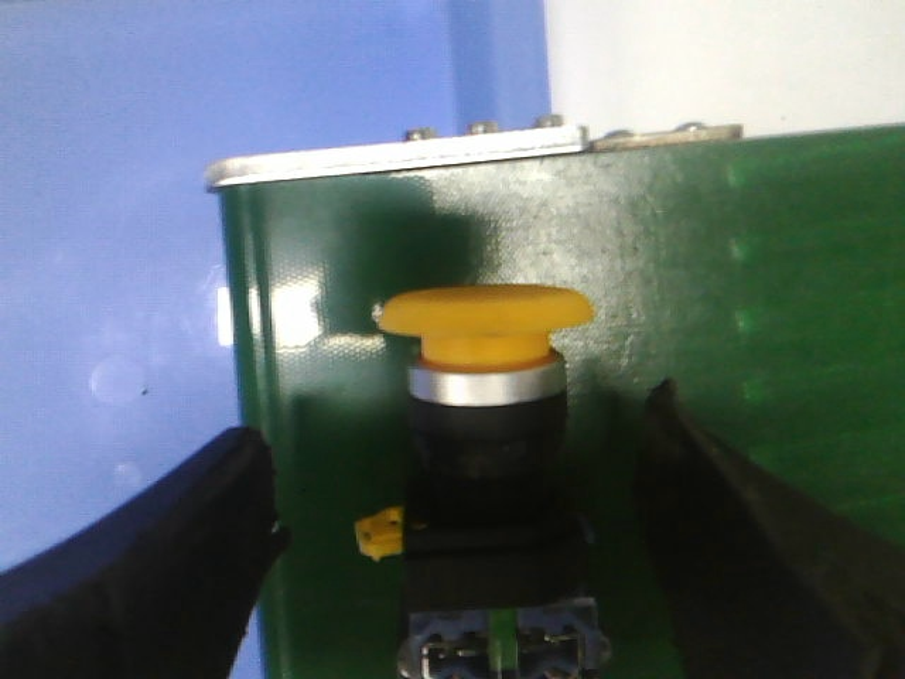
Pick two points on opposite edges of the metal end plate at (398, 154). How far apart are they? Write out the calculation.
Actual span ≈ 7.3 cm
Edges: (206, 175), (587, 136)
Apparent span = sqrt((587 - 206)^2 + (175 - 136)^2) = 383 px
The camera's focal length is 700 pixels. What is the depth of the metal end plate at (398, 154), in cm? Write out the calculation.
Distance = focal length * actual span / apparent span = 700 * 7.3 / 383 = 13.3 cm
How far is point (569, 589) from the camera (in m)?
0.108
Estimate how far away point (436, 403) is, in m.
0.111
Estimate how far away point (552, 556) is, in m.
0.106
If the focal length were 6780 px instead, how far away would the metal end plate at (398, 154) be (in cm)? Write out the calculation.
Distance = focal length * actual span / apparent span = 6780 * 7.3 / 383 = 129.2 cm
